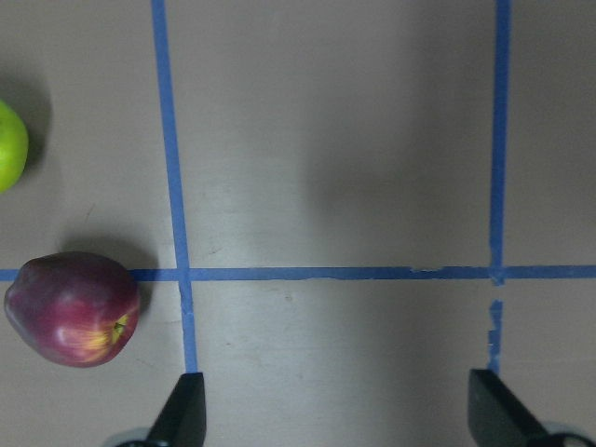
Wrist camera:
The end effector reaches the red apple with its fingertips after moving 14.8 cm left, 0.2 cm up and 9.4 cm forward.
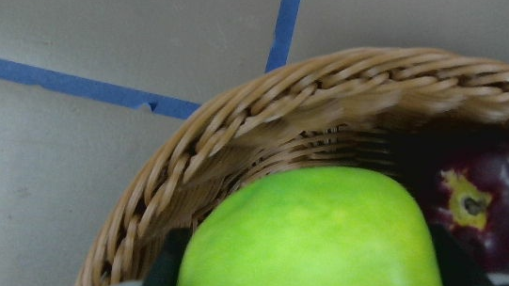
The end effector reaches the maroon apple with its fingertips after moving 7.3 cm right, 2.0 cm up and 0.5 cm forward.
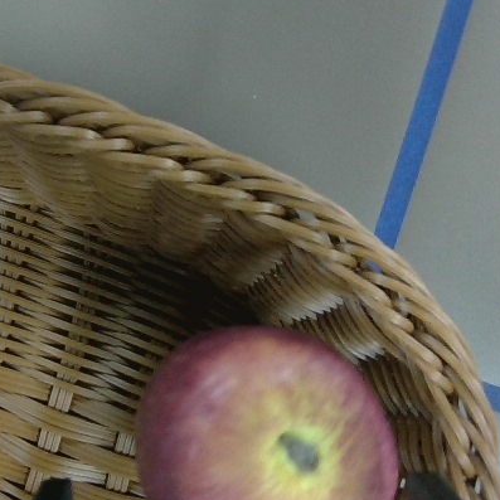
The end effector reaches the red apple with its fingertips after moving 0.9 cm right, 0.9 cm up and 0.8 cm forward.
